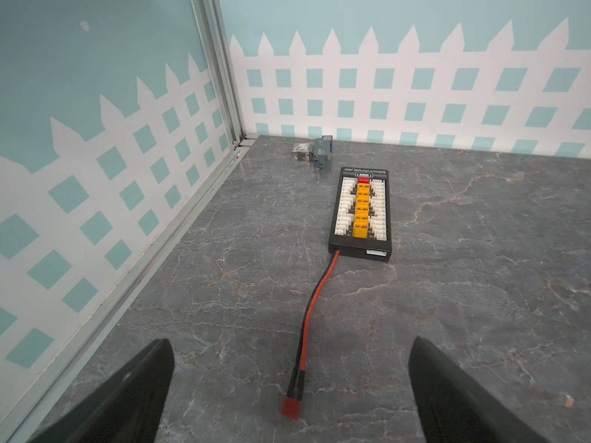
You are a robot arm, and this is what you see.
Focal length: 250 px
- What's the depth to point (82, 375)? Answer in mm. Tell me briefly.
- Around 220 mm.
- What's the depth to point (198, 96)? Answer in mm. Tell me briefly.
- Around 433 mm.
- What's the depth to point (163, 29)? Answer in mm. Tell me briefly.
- Around 345 mm.
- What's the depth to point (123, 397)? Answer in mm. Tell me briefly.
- Around 71 mm.
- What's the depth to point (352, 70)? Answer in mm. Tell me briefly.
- Around 423 mm.
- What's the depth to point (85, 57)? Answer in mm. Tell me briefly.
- Around 259 mm.
